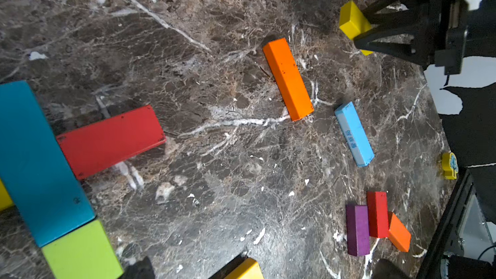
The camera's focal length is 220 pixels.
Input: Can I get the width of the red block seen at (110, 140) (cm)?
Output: 2.9cm
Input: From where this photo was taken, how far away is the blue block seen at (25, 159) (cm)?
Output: 13.0cm
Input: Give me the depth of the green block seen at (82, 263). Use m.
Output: 0.138m
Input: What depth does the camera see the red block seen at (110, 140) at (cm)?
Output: 15.5cm
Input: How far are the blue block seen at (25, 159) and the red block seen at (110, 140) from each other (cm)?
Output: 4.3cm
